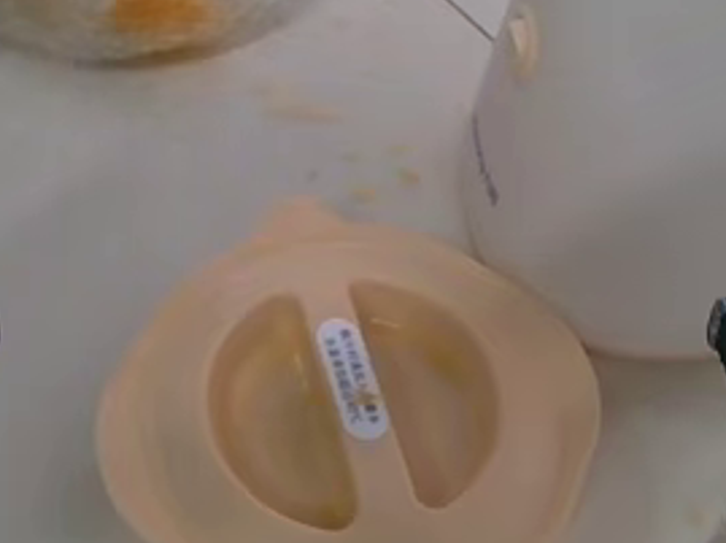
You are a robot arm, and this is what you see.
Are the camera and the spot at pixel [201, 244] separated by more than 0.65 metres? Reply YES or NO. NO.
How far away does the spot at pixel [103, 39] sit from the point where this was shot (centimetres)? 37.8 centimetres.
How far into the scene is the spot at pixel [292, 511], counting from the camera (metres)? 0.276 metres.
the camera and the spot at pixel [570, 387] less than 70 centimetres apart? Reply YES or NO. YES.
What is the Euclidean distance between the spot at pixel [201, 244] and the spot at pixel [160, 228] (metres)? 0.015 metres.
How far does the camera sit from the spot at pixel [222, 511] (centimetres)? 26.6 centimetres.
